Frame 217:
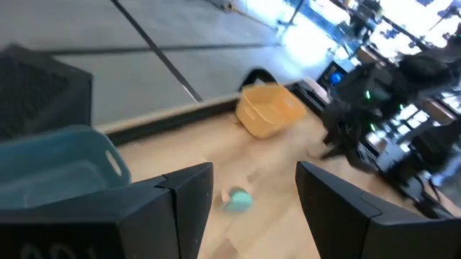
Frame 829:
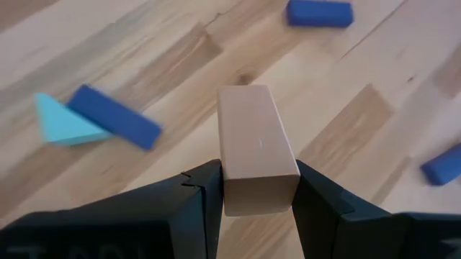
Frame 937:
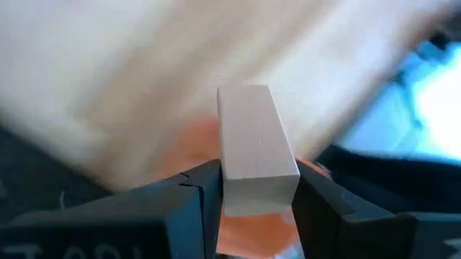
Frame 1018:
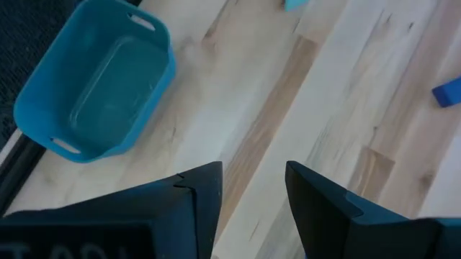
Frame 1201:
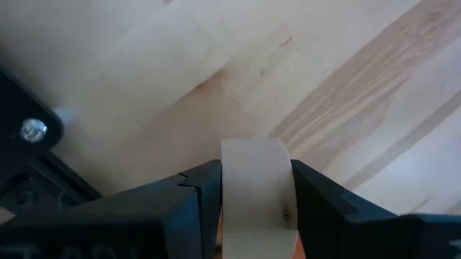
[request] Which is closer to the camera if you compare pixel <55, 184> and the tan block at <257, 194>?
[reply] tan block at <257, 194>
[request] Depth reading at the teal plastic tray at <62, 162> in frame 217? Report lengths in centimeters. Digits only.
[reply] 28
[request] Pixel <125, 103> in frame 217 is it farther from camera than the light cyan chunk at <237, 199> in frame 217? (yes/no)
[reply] yes
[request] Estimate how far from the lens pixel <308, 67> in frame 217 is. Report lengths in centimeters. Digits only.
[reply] 335
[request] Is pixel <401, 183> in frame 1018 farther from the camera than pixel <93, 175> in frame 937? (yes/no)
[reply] yes
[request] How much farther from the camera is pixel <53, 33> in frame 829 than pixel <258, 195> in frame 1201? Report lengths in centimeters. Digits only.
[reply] 13
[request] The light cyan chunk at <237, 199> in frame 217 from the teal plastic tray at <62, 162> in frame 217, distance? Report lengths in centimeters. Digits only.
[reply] 23
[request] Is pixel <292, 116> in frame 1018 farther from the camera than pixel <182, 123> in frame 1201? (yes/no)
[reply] yes
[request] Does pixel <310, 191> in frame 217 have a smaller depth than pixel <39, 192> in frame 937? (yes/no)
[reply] yes
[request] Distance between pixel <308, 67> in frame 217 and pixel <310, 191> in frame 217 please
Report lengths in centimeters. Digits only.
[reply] 356
